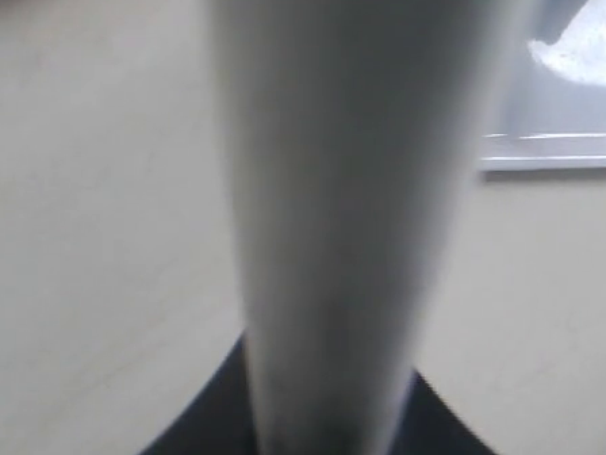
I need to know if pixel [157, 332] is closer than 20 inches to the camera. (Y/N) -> Y
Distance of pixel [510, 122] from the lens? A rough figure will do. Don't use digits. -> Thirteen inches
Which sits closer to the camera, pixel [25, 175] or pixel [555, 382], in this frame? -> Pixel [25, 175]
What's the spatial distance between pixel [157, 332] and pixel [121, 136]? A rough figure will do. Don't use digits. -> Three inches
